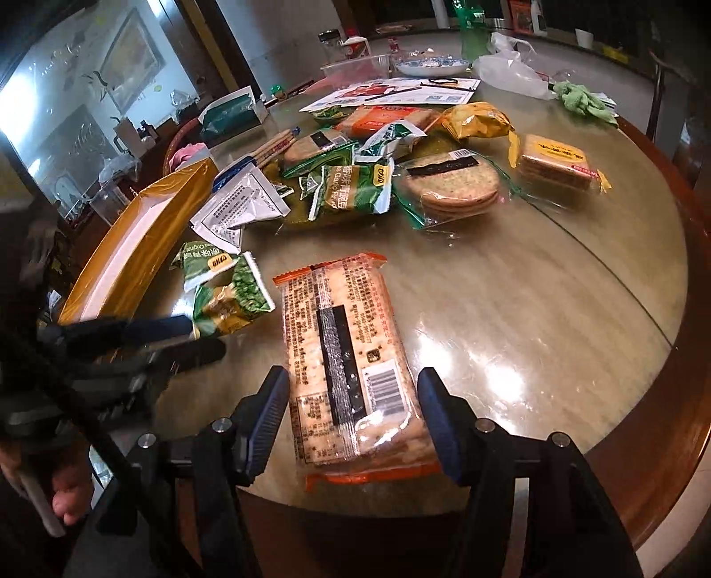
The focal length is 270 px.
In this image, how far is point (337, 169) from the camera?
19.8 cm

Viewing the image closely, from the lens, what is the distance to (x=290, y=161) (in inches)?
10.26

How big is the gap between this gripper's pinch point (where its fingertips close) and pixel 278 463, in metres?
0.08

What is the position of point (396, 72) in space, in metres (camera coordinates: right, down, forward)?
(0.101, -0.526, 0.461)

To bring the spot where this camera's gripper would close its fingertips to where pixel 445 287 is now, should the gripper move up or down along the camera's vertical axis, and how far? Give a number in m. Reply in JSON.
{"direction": "up", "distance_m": 0.046}

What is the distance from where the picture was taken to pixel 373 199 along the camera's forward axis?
0.19 m

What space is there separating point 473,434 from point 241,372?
16.7 centimetres

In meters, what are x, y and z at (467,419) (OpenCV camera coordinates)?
(0.037, 0.039, 0.078)

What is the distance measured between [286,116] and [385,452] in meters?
0.66

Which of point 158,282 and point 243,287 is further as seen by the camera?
point 158,282

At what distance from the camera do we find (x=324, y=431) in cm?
10.2

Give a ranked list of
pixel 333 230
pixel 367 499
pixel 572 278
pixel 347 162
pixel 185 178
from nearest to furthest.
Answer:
pixel 367 499
pixel 572 278
pixel 347 162
pixel 333 230
pixel 185 178

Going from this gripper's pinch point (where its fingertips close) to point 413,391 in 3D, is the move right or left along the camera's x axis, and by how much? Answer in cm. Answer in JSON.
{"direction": "right", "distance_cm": 2.3}

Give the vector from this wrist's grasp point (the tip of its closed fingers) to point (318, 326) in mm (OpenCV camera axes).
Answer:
(-18, -24, 3)

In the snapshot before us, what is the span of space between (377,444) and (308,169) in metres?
0.24

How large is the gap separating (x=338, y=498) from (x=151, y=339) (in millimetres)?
156

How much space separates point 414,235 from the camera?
212mm

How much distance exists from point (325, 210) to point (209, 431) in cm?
17.6

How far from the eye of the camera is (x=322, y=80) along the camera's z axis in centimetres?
55.4

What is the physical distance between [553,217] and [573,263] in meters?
0.05

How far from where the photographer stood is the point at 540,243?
17.4 cm

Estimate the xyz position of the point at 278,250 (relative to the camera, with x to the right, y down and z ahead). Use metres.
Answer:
(-0.070, -0.047, 0.250)

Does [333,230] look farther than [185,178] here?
No

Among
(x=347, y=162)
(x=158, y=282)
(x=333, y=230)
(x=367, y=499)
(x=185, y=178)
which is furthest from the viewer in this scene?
(x=185, y=178)

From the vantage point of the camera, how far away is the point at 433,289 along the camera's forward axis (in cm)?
18.2

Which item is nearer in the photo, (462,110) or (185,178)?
(462,110)

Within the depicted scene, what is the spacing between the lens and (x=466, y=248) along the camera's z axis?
0.19 meters
